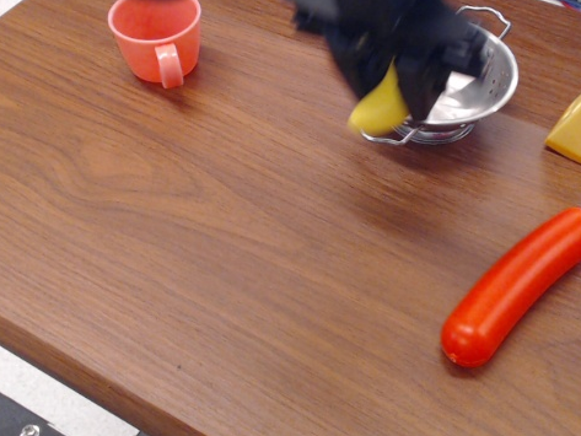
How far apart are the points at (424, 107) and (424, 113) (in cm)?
0.6
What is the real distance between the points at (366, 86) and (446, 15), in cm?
7.0
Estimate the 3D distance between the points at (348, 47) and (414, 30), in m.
0.040
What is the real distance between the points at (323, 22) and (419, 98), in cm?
6.0
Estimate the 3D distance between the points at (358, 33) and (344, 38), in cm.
2.3
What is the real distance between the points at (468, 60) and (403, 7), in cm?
3.6
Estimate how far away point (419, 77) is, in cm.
33.0
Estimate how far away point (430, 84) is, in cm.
33.9
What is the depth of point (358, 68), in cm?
36.2
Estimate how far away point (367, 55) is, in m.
0.370
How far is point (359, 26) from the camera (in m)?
0.327
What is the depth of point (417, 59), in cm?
32.9
